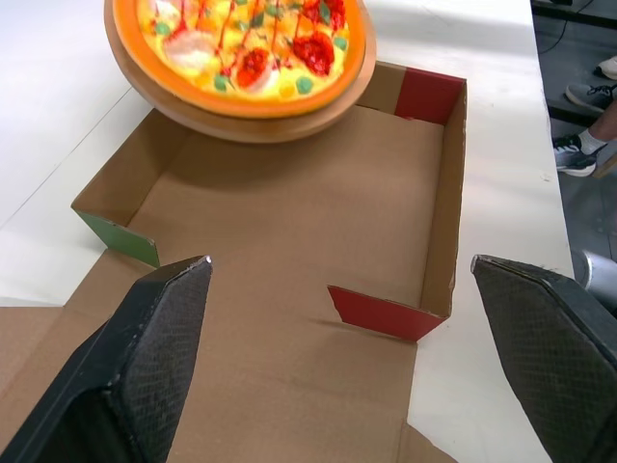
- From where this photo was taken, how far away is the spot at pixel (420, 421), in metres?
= 0.201
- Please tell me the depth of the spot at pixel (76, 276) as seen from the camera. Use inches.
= 9.3
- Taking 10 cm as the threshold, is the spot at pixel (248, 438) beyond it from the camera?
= Yes
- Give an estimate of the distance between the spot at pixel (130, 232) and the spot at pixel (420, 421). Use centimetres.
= 18.7
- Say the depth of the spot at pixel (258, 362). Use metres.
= 0.213
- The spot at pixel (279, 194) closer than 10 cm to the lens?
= No
